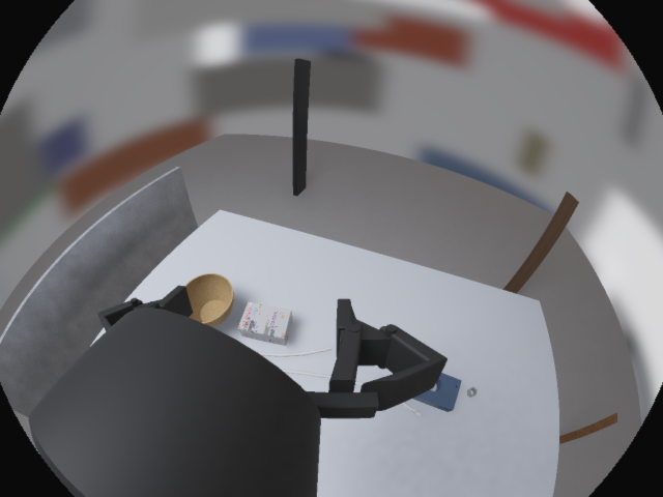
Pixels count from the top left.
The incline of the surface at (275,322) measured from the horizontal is 0°.
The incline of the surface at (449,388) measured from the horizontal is 0°.
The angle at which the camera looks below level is 42°.
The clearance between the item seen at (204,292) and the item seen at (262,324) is 22mm.
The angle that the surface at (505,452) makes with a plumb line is 90°.
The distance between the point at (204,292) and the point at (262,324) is 144mm.
